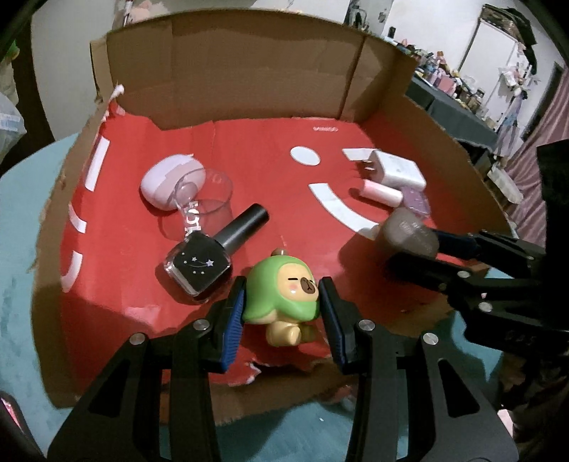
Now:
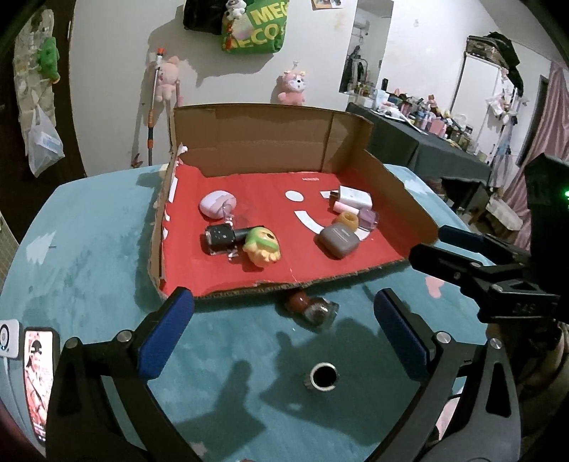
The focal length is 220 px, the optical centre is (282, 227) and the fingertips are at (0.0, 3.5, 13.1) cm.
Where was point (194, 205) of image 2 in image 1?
[133, 189]
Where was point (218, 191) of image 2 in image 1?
[175, 157]
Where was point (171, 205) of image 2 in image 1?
[90, 197]
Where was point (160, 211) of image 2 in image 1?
[50, 226]
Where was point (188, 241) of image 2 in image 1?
[121, 271]
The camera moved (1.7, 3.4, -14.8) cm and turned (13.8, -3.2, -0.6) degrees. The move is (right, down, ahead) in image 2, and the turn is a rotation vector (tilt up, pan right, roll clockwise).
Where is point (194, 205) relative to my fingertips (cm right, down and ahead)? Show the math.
Match in image 1: (133, 189)
Lens distortion: too large to triangulate
Estimated depth ≈ 30.6 cm
Right of the camera ≈ -13.0 cm
Down from the camera ≈ -3.1 cm
Offset = (right, down, depth) − fingertips = (-13.0, -3.1, 30.6) − (0.0, 3.5, 13.1) = (-13.0, -6.6, 17.5) cm
Is that point where the fingertips would close? no
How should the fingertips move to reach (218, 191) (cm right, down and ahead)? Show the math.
Match in image 1: (175, 157)
Lens distortion: too large to triangulate
Estimated depth ≈ 32.2 cm
Right of the camera ≈ -9.8 cm
Down from the camera ≈ -5.4 cm
Offset = (right, down, depth) − fingertips = (-9.8, -5.4, 32.2) − (0.0, 3.5, 13.1) = (-9.8, -8.9, 19.1) cm
Is that point where the fingertips would close? no
